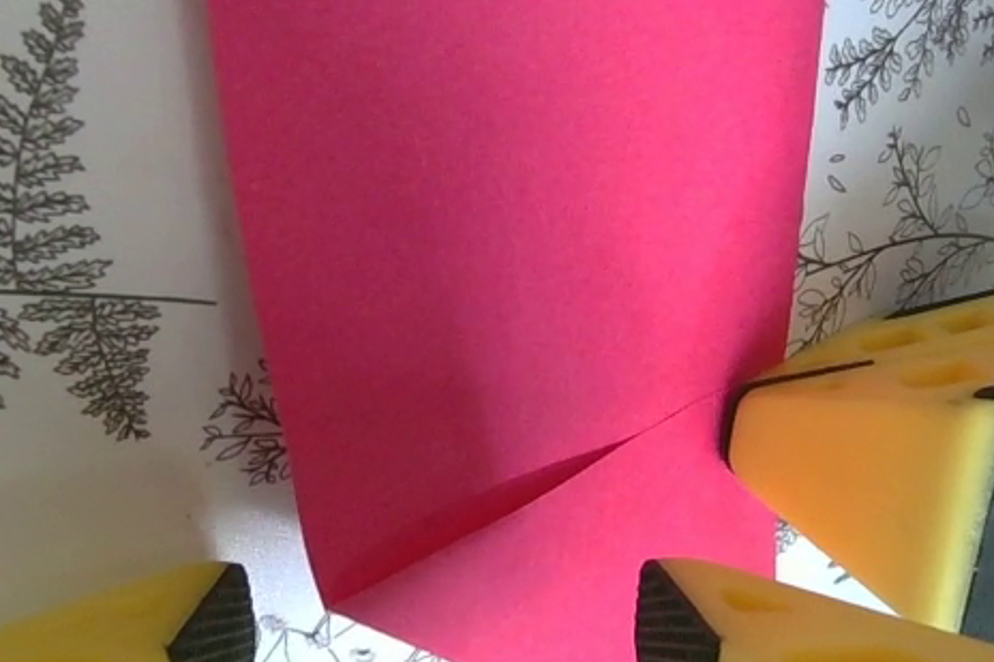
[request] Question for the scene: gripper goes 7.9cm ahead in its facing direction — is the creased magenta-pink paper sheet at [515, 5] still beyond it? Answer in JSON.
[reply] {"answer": false}
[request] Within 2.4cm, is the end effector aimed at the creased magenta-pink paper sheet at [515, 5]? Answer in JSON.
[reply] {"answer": false}
